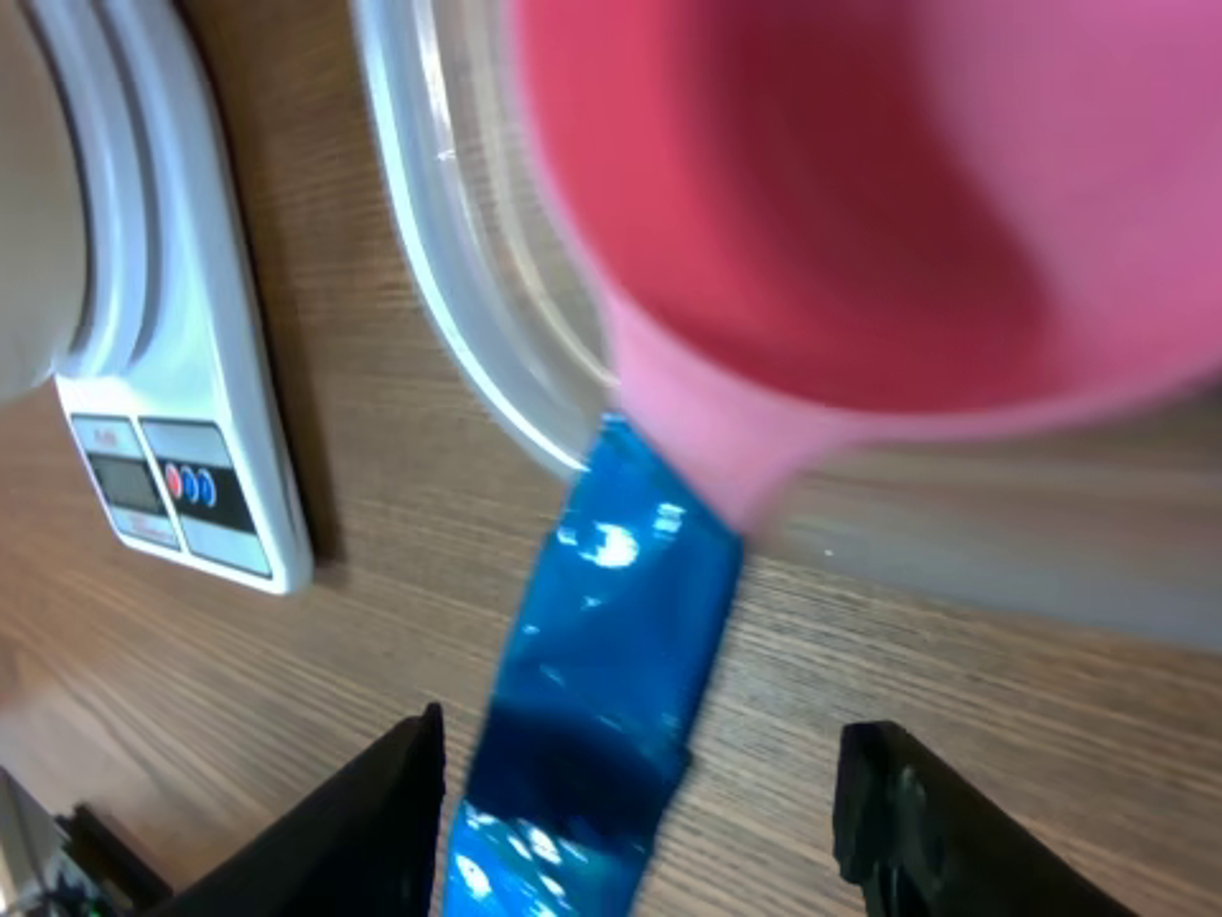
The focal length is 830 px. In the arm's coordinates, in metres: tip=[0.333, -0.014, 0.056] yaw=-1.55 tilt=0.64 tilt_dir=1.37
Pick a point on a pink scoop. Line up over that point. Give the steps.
Pink scoop: pixel (958, 217)
Spot straight below the gripper: (884, 557)
Error right in the image: about 0.008 m
Error up in the image: about 0.060 m
Image right, in the arm's axes = (cos(yaw), sin(yaw)) = (cos(-1.55), sin(-1.55)) = (0.021, -1.000)
Image up, in the arm's axes = (-sin(yaw), cos(yaw)) = (1.000, 0.021)
Move = error right * image right + error up * image up = 0.008 * (0.021, -1.000) + 0.060 * (1.000, 0.021) = (0.060, -0.007) m
Goal = tip + move = (0.333, -0.014) + (0.060, -0.007) = (0.393, -0.021) m
Distance to move = sqrt(0.060^2 + (-0.007)^2) = 0.060 m
Lined up before the move (within 0.02 m)? 0.060 >= 0.02, so no
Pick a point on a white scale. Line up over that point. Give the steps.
White scale: pixel (161, 373)
Spot straight below the gripper: (884, 557)
Error right in the image: about -0.240 m
Error up in the image: about 0.007 m
Image right, in the arm's axes = (cos(yaw), sin(yaw)) = (cos(-1.55), sin(-1.55)) = (0.021, -1.000)
Image up, in the arm's axes = (-sin(yaw), cos(yaw)) = (1.000, 0.021)
Move = error right * image right + error up * image up = -0.240 * (0.021, -1.000) + 0.007 * (1.000, 0.021) = (0.002, 0.240) m
Goal = tip + move = (0.333, -0.014) + (0.002, 0.240) = (0.335, 0.226) m
Distance to move = sqrt(0.002^2 + 0.240^2) = 0.240 m
Lined up before the move (within 0.02 m)? 0.240 >= 0.02, so no
